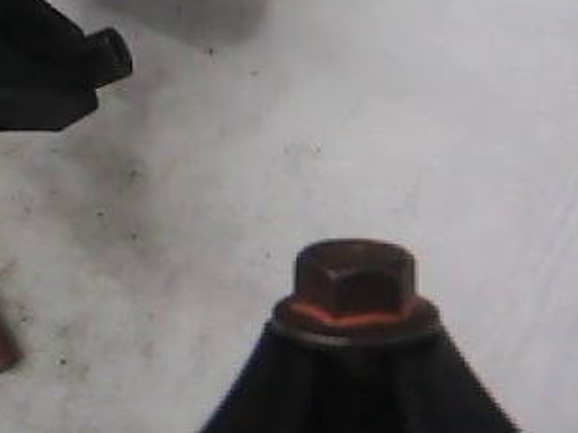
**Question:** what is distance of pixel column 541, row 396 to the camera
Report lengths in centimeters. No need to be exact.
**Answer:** About 31 centimeters from the camera.

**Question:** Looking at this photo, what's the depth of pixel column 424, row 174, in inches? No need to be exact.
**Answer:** Estimated at 13 inches.

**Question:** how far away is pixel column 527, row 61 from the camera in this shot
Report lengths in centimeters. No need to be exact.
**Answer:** I'd say 32 centimeters.

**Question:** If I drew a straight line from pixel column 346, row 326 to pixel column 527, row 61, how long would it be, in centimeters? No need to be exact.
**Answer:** About 24 centimeters apart.

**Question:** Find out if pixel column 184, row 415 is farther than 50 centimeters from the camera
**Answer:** No

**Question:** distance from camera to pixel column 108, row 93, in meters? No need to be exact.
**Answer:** I'd say 0.34 meters.

